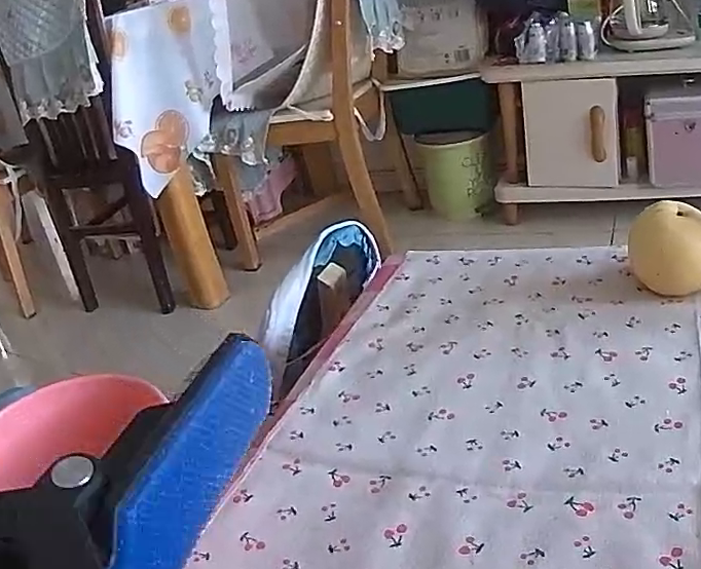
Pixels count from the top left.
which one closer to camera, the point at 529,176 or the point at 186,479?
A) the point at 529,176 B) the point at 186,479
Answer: B) the point at 186,479
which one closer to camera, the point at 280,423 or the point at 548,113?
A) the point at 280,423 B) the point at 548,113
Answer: A) the point at 280,423
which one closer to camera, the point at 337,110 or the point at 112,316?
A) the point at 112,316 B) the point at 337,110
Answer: B) the point at 337,110
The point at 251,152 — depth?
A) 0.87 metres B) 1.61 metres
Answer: B) 1.61 metres
